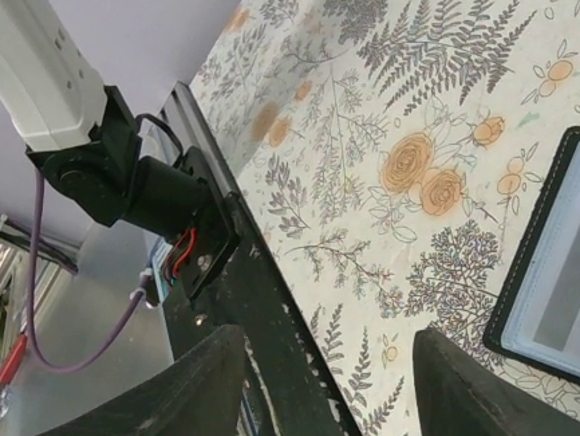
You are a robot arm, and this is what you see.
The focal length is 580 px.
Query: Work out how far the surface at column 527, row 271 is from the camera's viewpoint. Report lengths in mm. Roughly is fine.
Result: About 238 millimetres
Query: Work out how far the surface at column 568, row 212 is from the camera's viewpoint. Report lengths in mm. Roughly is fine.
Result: About 228 millimetres
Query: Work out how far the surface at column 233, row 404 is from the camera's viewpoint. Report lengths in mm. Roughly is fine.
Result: About 129 millimetres
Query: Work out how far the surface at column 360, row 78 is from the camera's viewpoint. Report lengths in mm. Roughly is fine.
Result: About 428 millimetres
